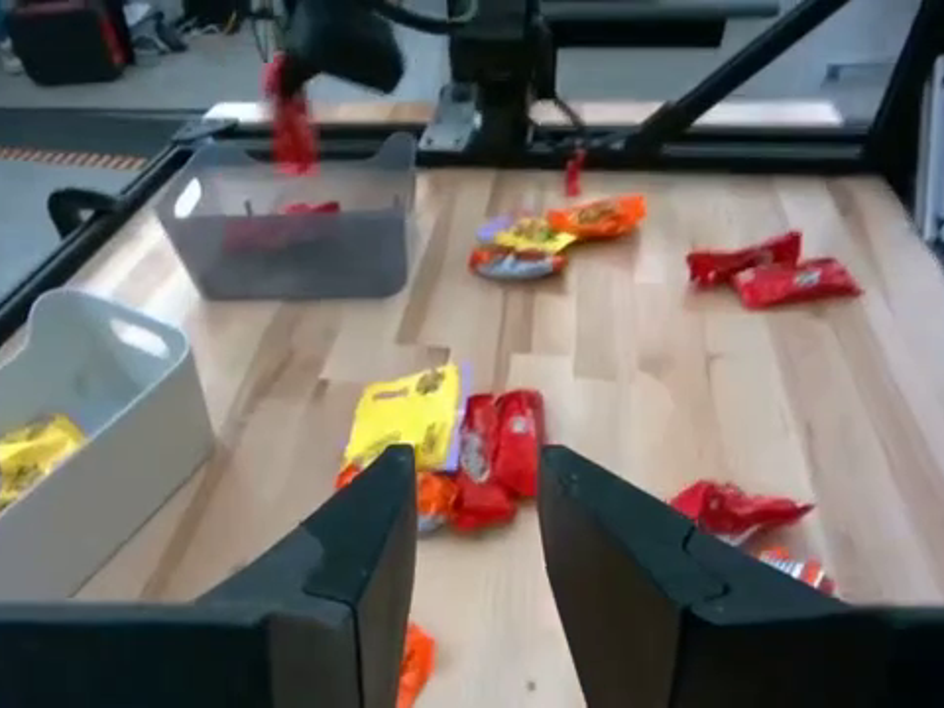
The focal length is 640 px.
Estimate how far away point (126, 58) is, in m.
3.756
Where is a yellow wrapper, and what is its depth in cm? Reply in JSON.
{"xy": [408, 410], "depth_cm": 39.2}
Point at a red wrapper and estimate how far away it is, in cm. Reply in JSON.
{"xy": [714, 266], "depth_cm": 48.6}
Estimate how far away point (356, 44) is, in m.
0.333
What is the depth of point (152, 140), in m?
3.028
